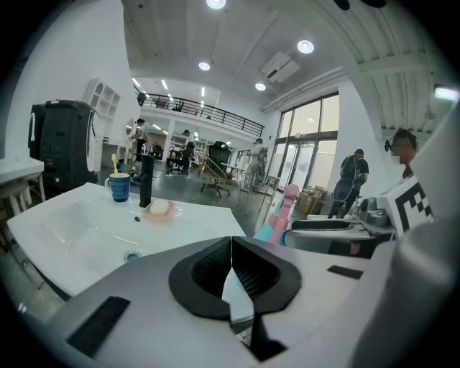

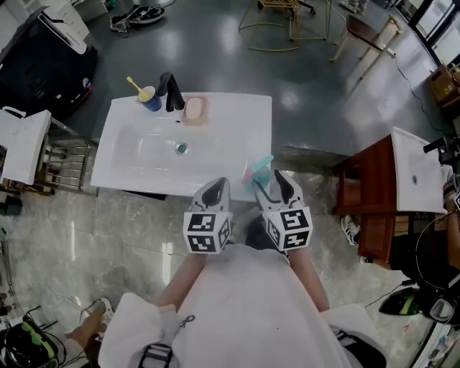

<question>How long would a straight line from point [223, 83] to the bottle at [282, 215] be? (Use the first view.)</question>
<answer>6.72 m.</answer>
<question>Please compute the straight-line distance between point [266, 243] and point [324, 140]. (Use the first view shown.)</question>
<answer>4.63 m.</answer>
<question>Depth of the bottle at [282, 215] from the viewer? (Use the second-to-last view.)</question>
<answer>0.12 m.</answer>
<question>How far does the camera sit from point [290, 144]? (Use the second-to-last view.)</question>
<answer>4.46 m.</answer>
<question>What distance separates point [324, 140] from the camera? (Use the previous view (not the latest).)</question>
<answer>2.99 m.</answer>
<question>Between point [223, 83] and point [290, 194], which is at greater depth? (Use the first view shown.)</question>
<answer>Point [223, 83].</answer>
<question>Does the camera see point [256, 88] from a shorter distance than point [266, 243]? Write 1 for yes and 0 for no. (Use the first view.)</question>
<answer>0</answer>
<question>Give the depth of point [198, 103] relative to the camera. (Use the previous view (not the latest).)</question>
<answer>4.78 m.</answer>
